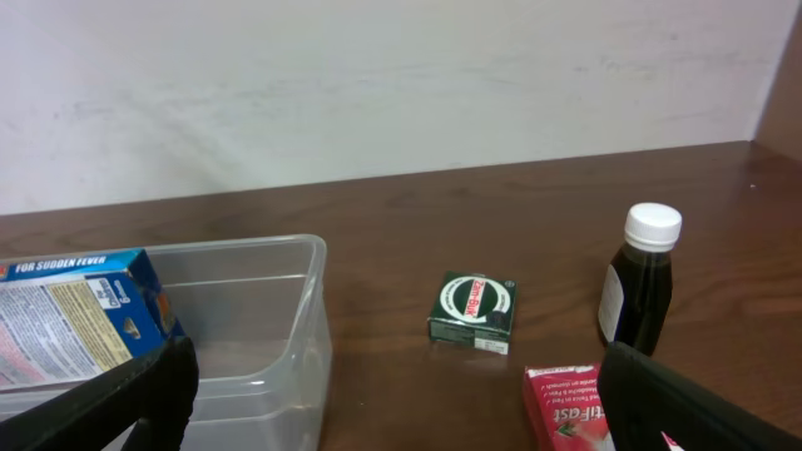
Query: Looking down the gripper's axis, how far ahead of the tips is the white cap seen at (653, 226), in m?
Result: 0.15 meters
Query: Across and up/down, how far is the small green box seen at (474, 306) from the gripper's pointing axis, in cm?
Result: Right 6 centimeters / down 12 centimeters
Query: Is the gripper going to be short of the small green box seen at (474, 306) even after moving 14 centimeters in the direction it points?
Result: Yes
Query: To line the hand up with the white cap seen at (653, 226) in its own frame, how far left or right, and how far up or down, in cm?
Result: Right 16 centimeters / down 3 centimeters
